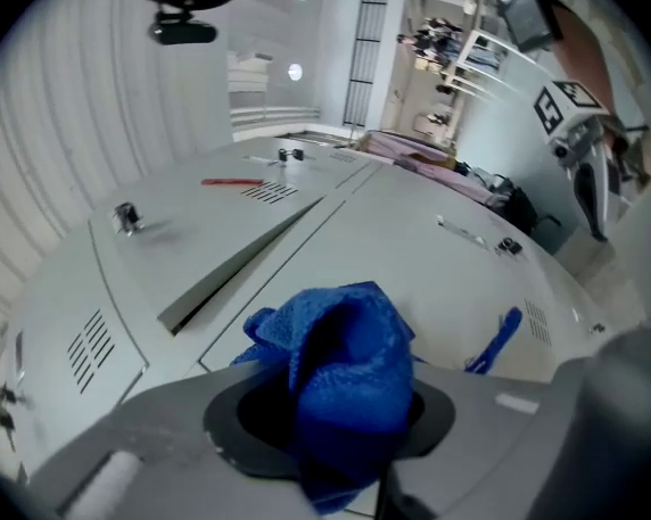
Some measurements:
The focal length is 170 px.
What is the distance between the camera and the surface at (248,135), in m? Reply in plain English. Measured from the camera, the surface at (248,135) is 2.692 m away.
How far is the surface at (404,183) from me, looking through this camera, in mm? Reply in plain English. The surface at (404,183) appears at a camera distance of 350 mm.
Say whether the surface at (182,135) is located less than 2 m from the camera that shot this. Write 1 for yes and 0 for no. 1
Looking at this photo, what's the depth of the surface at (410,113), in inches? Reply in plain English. Measured from the camera, the surface at (410,113) is 122.4 in away.
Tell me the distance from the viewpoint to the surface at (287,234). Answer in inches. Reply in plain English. The surface at (287,234) sits 7.2 in from the camera.
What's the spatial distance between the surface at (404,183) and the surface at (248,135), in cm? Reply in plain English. The estimated distance from the surface at (248,135) to the surface at (404,183) is 359.9 cm.
